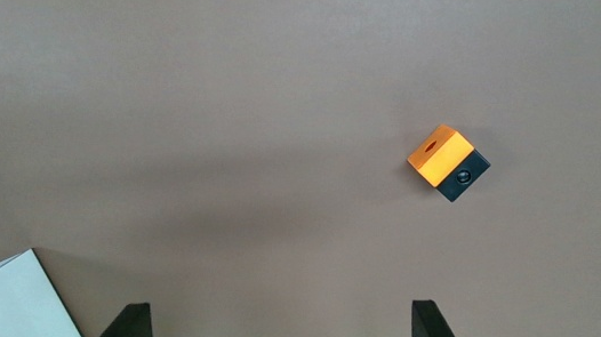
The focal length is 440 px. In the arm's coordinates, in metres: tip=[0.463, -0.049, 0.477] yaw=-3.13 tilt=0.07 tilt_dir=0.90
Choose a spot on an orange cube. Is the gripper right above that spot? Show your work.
Orange cube: pixel (448, 160)
Going straight down, the gripper lands at: (314, 132)
Gap right in the image ≈ 0.172 m
Gap up in the image ≈ -0.027 m
Image right, in the arm's axes = (cos(yaw), sin(yaw)) = (cos(-3.13), sin(-3.13)) = (-1.000, -0.012)
Image up, in the arm's axes = (-sin(yaw), cos(yaw)) = (0.012, -1.000)
Move = gap right × image right + gap up × image up = 0.172 × (-1.000, -0.012) + (-0.027) × (0.012, -1.000) = (-0.172, 0.025) m
Goal = tip + move = (0.463, -0.049) + (-0.172, 0.025) = (0.291, -0.024) m
Length of the move = √((-0.172)² + 0.025²) = 0.174 m
Lined up (within 0.02 m)? 0.174 ≥ 0.02, so no
